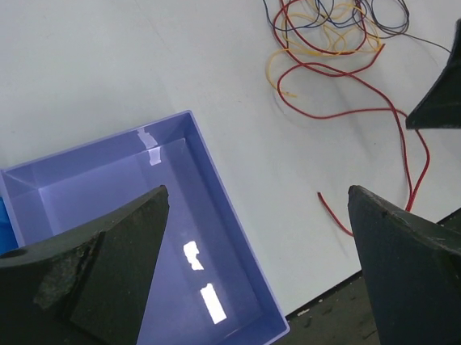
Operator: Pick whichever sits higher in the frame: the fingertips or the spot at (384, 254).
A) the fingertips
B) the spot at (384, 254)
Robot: A
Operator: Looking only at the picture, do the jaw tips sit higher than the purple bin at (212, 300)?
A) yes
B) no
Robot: A
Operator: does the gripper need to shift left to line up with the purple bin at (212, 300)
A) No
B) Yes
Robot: B
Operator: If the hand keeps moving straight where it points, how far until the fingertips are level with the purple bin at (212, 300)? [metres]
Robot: 0.011 metres
